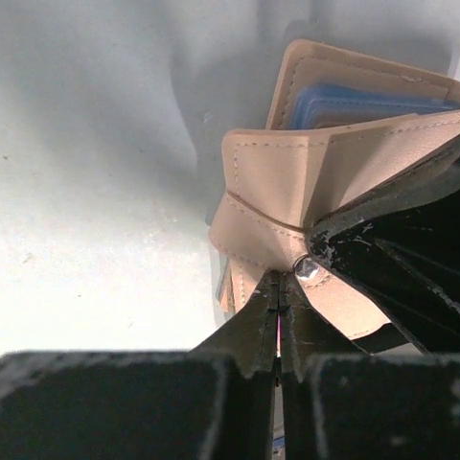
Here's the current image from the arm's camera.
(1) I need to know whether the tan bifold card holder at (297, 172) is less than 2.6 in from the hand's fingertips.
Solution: yes
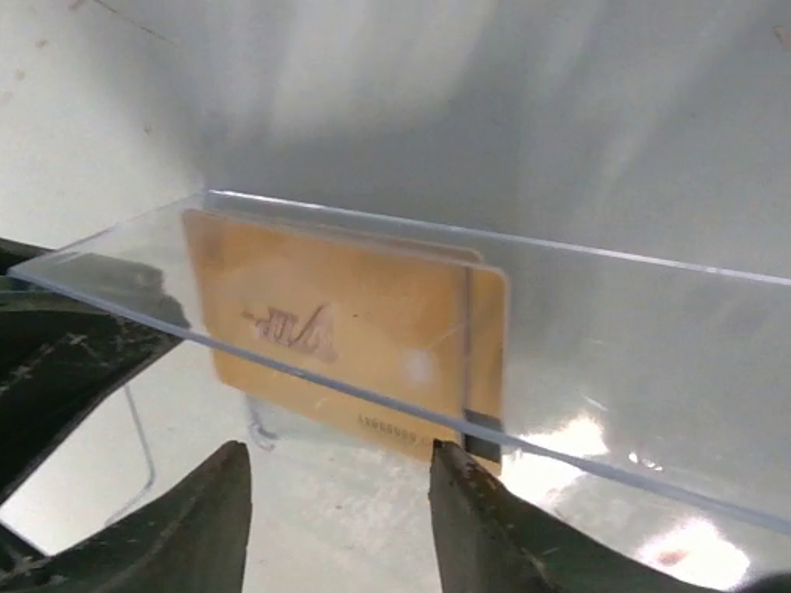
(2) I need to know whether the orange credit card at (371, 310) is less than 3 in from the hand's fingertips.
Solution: yes
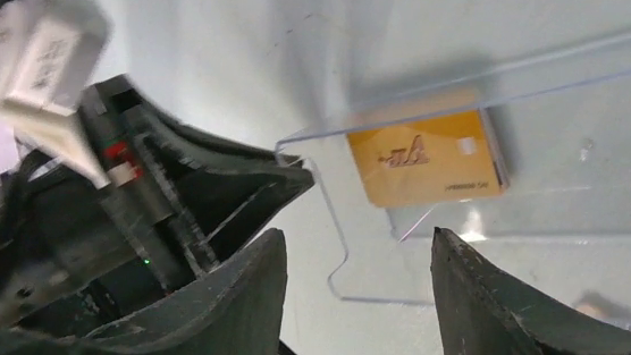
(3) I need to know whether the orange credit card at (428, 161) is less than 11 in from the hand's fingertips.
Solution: yes
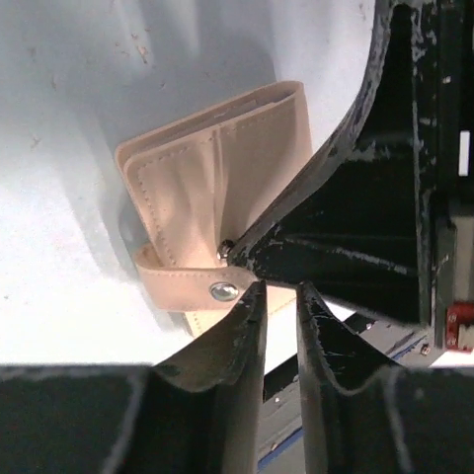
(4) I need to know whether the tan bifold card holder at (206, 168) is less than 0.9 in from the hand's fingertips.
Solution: no
